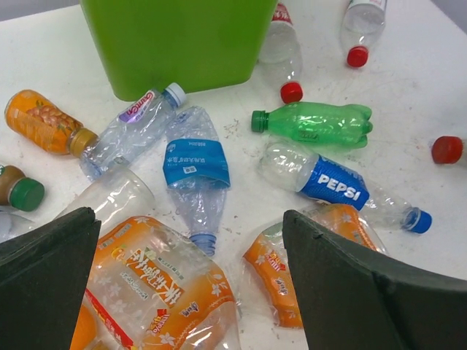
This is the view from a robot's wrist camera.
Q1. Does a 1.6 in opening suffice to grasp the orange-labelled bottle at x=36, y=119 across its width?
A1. No.

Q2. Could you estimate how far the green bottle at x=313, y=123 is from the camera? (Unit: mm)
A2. Approximately 426 mm.

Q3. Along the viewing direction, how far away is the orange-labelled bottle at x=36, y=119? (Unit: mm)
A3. Approximately 398 mm.

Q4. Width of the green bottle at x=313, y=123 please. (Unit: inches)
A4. Approximately 2.1 in.

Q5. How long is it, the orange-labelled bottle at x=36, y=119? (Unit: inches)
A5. Approximately 4.4 in.

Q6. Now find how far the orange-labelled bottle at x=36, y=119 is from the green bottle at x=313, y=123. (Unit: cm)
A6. Approximately 36.2 cm.

